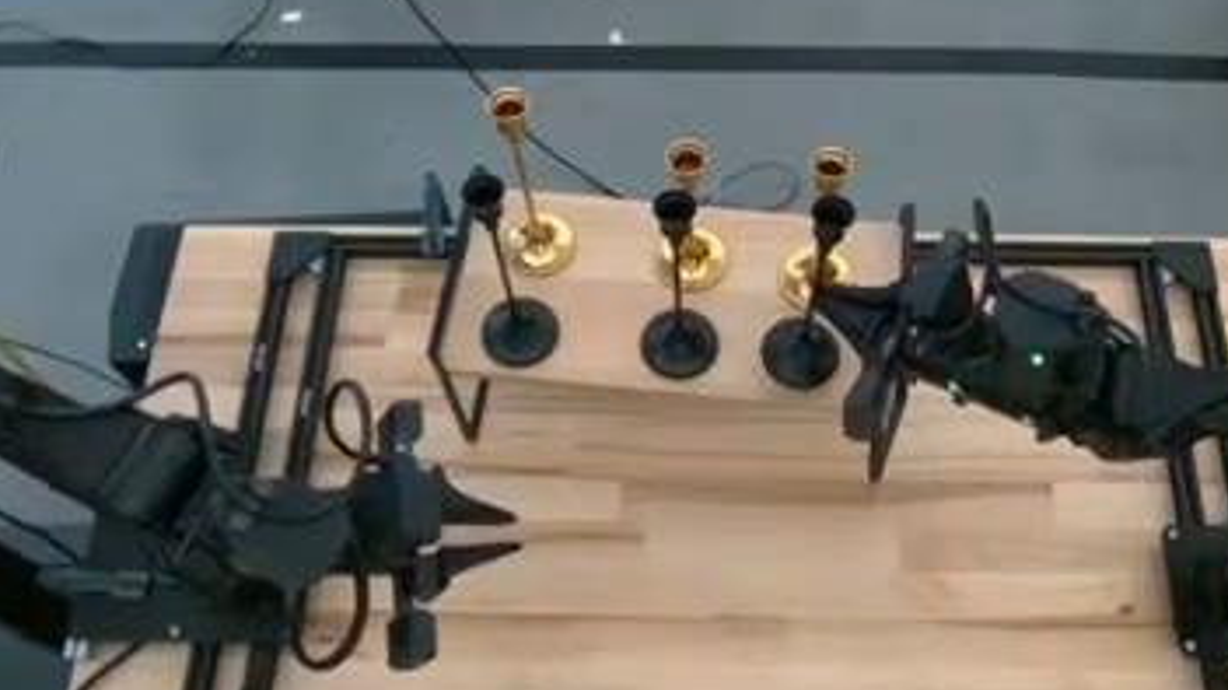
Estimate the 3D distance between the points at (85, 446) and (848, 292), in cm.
54.0
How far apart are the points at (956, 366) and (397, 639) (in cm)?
43.7
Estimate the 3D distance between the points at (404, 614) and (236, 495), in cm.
14.6
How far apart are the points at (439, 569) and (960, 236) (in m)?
0.46
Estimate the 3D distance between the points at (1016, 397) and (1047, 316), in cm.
8.8
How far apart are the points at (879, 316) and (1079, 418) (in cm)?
16.4
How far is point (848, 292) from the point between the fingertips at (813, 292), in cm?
3.0
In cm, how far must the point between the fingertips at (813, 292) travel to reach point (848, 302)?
3.1
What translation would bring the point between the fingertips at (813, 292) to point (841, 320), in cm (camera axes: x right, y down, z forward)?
2.0, 2.4, -1.8
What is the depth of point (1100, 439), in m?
0.78
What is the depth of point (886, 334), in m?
0.85
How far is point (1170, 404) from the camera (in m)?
0.77
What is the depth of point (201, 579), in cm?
89.6
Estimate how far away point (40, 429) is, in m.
0.69
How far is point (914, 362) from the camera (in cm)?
84.2
